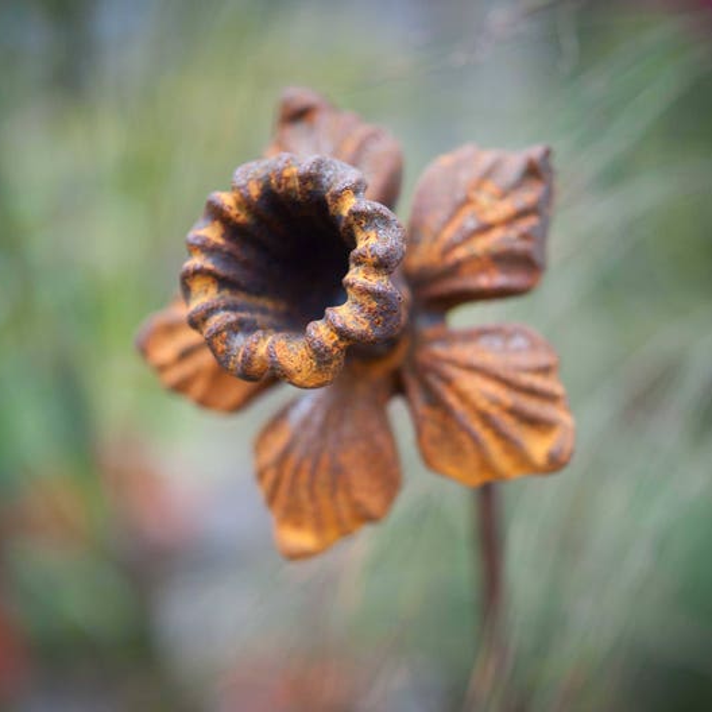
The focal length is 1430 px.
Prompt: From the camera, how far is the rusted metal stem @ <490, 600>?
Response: approx. 13.6 in

